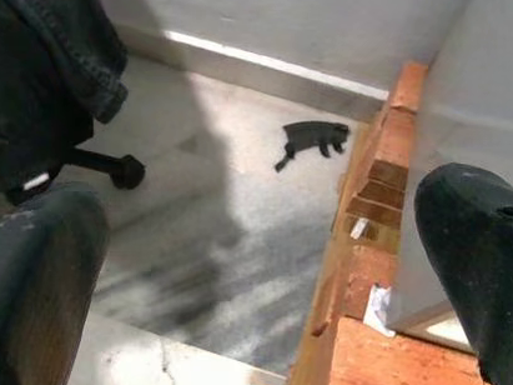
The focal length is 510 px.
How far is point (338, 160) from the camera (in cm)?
89.8
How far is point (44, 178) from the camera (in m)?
0.446
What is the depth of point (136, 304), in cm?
78.1
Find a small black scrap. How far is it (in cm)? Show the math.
Position in the image: (307, 134)
Edge pixels: (285, 148), (348, 128)
Span in the image = √((348 - 285)² + (148 - 128)²) = 66 px
Real span ≈ 12.1 cm
Distance = focal length × real span / span in the image = 510 × 12.1 / 66 = 93.5 cm
